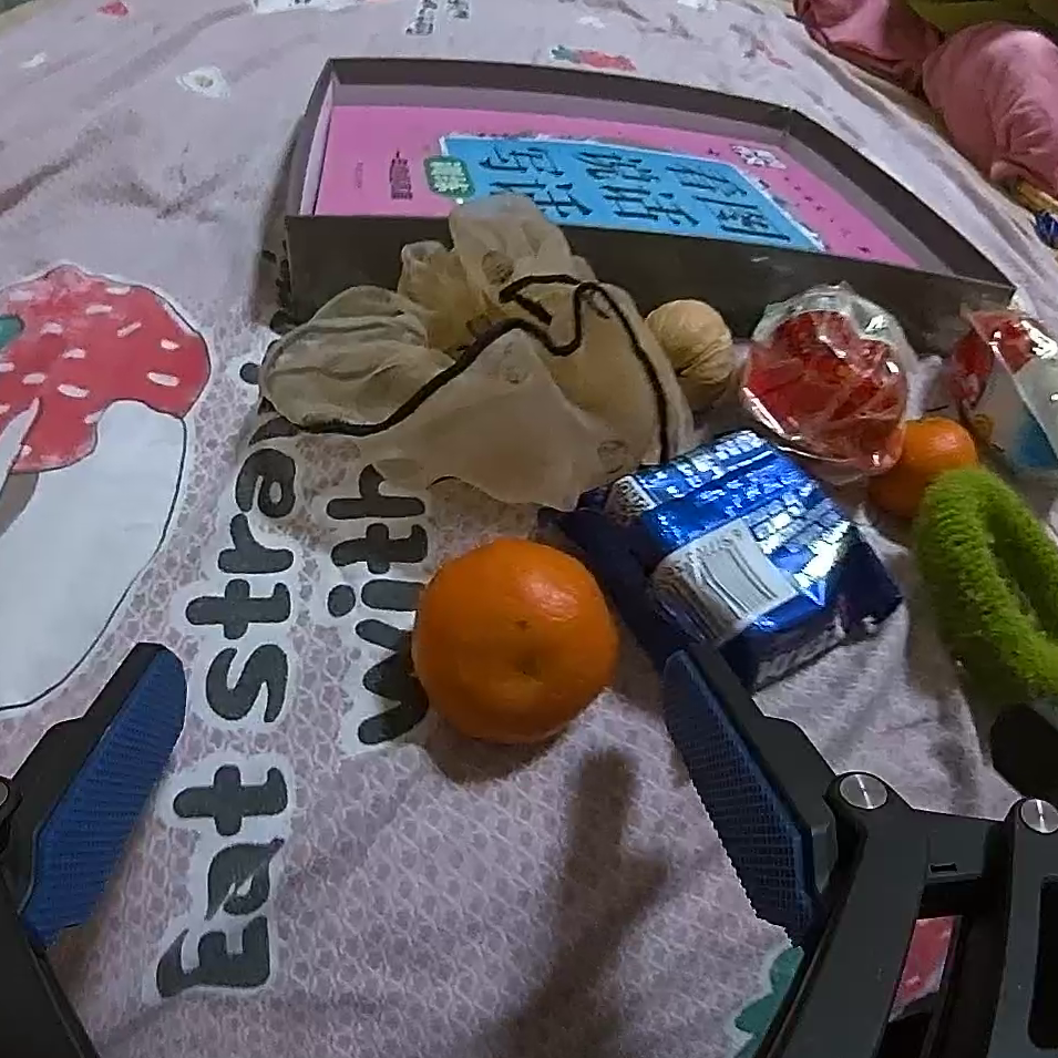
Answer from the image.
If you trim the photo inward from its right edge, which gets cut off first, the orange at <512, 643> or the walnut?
the walnut

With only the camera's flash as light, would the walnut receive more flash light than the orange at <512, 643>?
no

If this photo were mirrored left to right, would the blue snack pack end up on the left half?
yes

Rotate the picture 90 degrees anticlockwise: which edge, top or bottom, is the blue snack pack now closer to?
top

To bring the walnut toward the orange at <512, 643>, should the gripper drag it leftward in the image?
yes

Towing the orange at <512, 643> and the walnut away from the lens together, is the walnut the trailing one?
no

